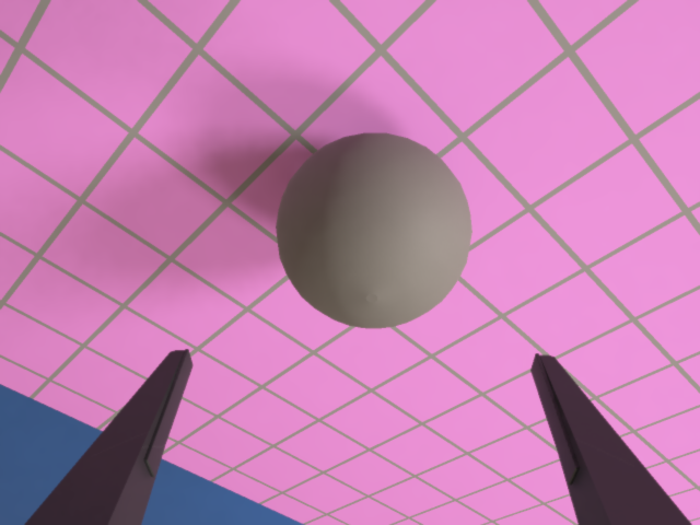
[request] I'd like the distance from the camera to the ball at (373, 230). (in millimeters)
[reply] 147 millimeters
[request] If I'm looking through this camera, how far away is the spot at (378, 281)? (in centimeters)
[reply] 15.1 centimeters
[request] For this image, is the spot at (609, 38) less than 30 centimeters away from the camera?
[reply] yes
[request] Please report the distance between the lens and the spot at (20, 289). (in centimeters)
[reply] 25.3 centimeters
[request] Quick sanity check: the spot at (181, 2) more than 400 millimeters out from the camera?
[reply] no
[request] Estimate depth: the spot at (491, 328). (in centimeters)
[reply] 25.6 centimeters
